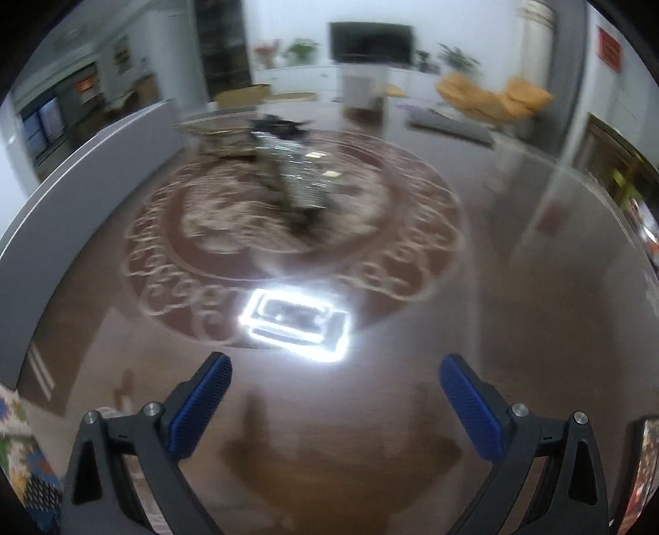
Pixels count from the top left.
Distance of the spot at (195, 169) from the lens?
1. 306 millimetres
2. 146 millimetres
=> 1
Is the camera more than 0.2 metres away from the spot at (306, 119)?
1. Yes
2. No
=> 1
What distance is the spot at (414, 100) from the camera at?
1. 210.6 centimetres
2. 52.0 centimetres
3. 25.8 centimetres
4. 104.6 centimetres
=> 1
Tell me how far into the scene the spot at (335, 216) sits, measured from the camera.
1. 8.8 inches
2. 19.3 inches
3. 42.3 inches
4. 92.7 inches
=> 1
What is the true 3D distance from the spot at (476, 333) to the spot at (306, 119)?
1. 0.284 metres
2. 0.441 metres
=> 2
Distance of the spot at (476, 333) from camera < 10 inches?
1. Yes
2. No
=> 1
